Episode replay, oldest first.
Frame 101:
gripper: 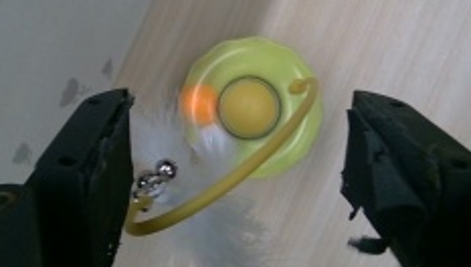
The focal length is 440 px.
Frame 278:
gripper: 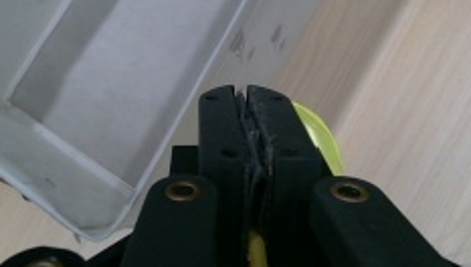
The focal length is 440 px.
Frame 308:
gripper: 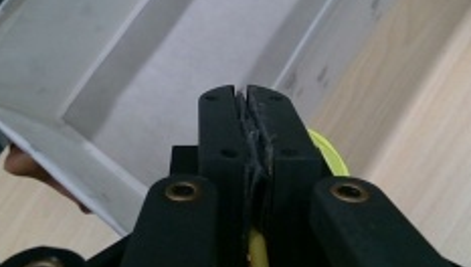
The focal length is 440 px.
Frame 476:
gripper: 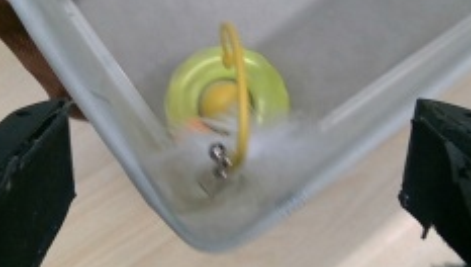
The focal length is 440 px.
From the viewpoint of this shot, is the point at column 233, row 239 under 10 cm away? no
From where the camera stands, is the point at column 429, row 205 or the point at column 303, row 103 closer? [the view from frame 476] the point at column 429, row 205
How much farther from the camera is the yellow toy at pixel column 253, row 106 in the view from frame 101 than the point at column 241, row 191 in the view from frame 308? 20.2 cm
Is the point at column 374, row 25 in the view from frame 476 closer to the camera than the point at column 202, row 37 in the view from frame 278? yes
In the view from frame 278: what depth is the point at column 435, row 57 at about 45.5 cm
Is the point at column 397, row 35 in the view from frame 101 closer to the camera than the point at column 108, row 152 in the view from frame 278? yes
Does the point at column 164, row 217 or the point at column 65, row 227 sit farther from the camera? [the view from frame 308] the point at column 65, row 227
